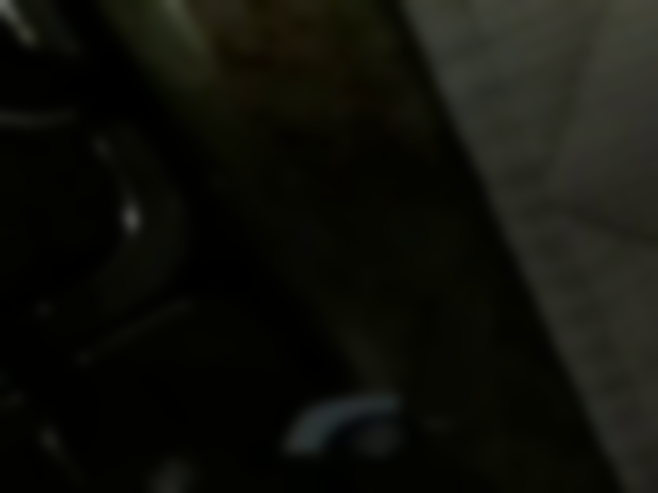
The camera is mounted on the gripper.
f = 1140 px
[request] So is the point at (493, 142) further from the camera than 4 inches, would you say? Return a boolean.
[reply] True
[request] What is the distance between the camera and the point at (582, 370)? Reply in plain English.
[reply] It's roughly 8.6 inches from the lens.
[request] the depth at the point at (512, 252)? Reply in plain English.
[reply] The depth is 8.5 inches.
